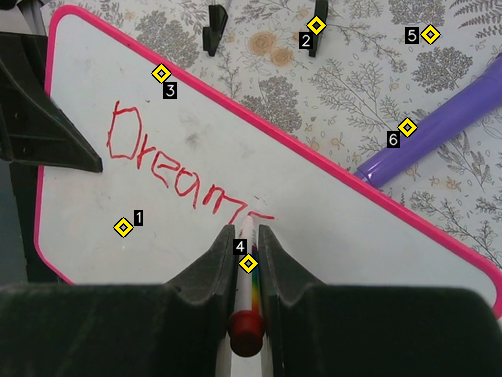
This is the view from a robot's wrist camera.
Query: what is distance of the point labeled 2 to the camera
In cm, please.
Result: Roughly 37.7 centimeters.
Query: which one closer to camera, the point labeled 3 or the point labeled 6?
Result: The point labeled 3.
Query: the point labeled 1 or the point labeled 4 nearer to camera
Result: The point labeled 4.
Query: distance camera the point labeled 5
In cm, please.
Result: Roughly 36.7 centimeters.
